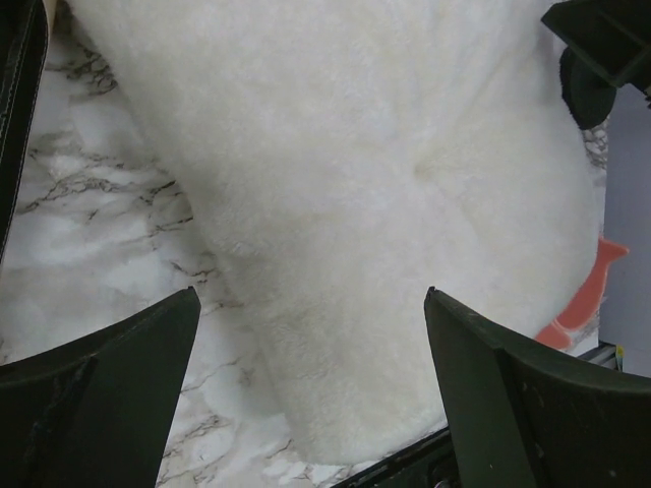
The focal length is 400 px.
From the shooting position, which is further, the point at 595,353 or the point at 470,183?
the point at 595,353

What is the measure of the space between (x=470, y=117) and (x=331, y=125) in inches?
5.10

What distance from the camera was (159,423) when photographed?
115mm

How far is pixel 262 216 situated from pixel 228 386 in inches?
6.52

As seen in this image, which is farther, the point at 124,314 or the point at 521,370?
the point at 124,314

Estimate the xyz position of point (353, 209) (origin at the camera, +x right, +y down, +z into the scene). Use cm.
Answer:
(1.5, -2.3, 23.9)

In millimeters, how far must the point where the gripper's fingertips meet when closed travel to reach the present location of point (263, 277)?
92

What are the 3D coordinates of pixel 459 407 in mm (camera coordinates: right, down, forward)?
(37, 45, 111)

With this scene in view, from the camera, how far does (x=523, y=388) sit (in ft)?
0.24

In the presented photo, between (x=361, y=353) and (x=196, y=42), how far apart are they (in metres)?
0.19

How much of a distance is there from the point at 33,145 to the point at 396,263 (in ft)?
0.76

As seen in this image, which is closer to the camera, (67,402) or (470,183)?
(67,402)

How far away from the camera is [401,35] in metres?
0.23

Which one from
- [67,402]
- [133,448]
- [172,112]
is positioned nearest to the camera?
[67,402]

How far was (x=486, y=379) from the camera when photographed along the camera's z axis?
9.2 centimetres

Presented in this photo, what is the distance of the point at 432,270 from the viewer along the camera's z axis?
263 mm

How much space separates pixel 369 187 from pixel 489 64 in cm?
13.6

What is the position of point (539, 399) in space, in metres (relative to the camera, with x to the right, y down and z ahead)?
(0.037, 0.026, 0.069)

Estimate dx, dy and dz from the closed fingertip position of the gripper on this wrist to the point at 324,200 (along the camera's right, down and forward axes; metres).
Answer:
(0.005, -0.046, 0.081)

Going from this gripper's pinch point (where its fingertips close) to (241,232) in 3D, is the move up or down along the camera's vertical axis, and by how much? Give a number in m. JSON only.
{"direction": "up", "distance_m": 0.028}

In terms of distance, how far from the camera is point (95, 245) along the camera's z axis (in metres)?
0.26

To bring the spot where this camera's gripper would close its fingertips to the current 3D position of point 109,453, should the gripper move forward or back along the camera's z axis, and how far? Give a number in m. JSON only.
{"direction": "back", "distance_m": 0.060}

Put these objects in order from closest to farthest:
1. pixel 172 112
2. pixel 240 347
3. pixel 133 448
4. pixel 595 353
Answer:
1. pixel 133 448
2. pixel 172 112
3. pixel 240 347
4. pixel 595 353

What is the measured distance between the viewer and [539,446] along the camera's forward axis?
0.07 m

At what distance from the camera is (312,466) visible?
14.56 inches

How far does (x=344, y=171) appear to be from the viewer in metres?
0.23

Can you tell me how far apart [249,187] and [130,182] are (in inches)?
3.99
